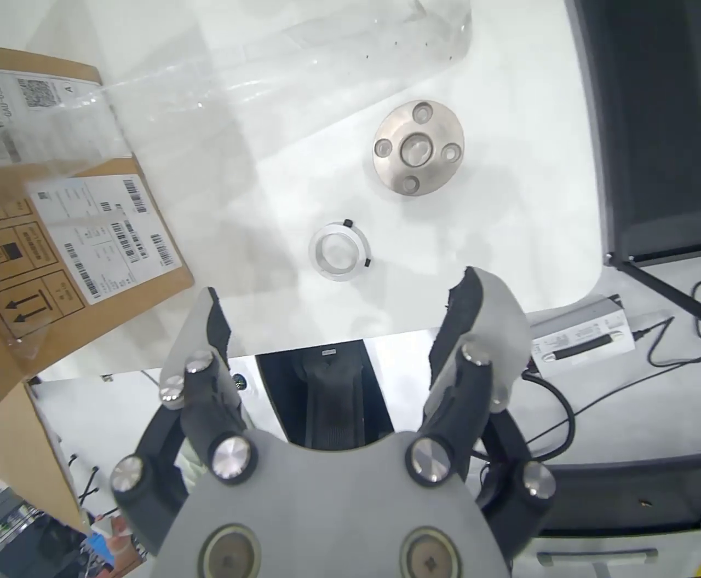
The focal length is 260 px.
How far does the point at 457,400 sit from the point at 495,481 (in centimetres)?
2.4

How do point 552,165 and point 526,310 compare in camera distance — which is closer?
point 552,165

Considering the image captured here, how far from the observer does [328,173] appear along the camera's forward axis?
20.7cm

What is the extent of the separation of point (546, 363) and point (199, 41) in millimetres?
996

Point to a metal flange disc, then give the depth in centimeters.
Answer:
[419,148], 16.3 centimeters

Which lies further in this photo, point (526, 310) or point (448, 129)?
point (526, 310)

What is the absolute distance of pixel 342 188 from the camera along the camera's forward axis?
208mm

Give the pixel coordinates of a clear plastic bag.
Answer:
(274, 66)

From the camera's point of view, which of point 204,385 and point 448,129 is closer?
point 204,385

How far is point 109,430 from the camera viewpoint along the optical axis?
186.6 centimetres

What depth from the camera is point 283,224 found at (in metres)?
0.23

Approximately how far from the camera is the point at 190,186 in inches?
9.80

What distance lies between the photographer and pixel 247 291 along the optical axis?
276 mm

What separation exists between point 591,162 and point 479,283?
0.478 ft

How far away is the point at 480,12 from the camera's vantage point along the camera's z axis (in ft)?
0.46

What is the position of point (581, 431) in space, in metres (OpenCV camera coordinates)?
(0.835, 0.513, 0.818)

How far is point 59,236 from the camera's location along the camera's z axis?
18.5 centimetres

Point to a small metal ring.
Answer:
[339, 253]

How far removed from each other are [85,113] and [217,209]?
0.470 feet

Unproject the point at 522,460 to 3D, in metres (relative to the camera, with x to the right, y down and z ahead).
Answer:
(0.049, 0.048, 0.066)
